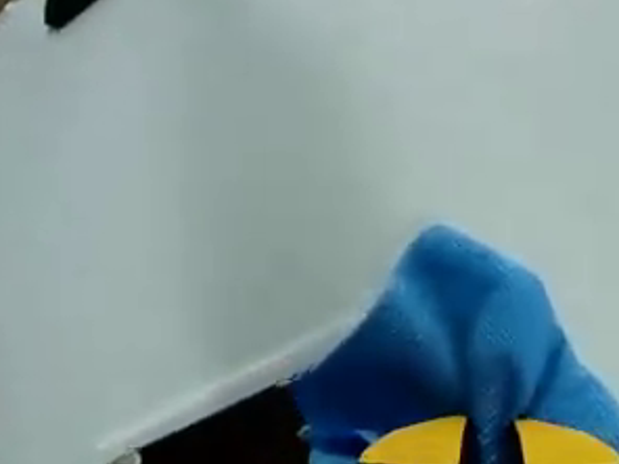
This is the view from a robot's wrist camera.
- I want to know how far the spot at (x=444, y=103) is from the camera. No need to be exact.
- That's 18 centimetres.
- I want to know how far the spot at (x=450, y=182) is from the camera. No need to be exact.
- That's 16 centimetres.
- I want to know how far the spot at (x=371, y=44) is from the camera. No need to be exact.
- That's 20 centimetres.
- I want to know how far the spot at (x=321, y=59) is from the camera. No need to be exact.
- That's 21 centimetres.
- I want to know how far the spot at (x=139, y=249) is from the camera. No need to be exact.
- That's 19 centimetres.
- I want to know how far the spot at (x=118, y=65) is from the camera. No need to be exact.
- That's 26 centimetres.
